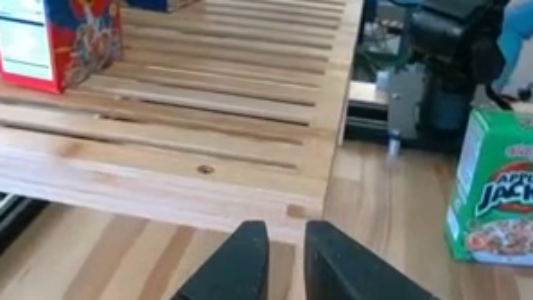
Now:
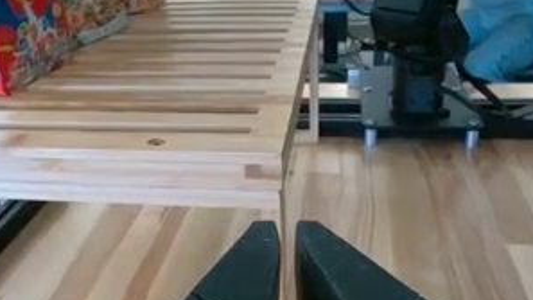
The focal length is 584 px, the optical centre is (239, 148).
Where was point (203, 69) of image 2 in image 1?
[249, 86]
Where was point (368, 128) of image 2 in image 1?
[393, 138]
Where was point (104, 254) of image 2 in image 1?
[128, 237]
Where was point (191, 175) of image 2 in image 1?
[235, 206]
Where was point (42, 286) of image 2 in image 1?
[67, 263]
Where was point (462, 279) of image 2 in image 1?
out of view
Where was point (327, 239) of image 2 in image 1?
on the gripper
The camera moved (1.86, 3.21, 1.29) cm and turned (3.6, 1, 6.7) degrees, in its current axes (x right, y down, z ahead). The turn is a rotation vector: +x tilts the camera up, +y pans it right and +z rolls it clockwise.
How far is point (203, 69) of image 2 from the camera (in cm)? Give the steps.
Same point in image 1: (249, 86)
Lens distortion: small
Without the rotation = (249, 86) rotated by (-3.6, -1, -6.7) degrees = (234, 123)
Shift in y = 123 - 69 = 54 px
Pixels from centre = 123 - 148 = -25 px
Depth = (focal length * move down - pixels from centre * move ahead) / shift = (584 * 3.21 - (-25) * 1.29) / 54 = (1874.64 - (-32.25)) / 54 = 1906.89 / 54 = 35.3 cm
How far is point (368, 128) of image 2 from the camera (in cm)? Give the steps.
Same point in image 1: (393, 138)
Lens distortion: small
Without the rotation = (393, 138) rotated by (-3.6, -1, -6.7) degrees = (382, 157)
Shift in y = 157 - 128 = 29 px
Pixels from centre = 157 - 148 = 9 px
Depth = (focal length * move down - pixels from centre * move ahead) / shift = (584 * 3.21 - 9 * 1.29) / 29 = (1874.64 - 11.61) / 29 = 1863.03 / 29 = 64.2 cm
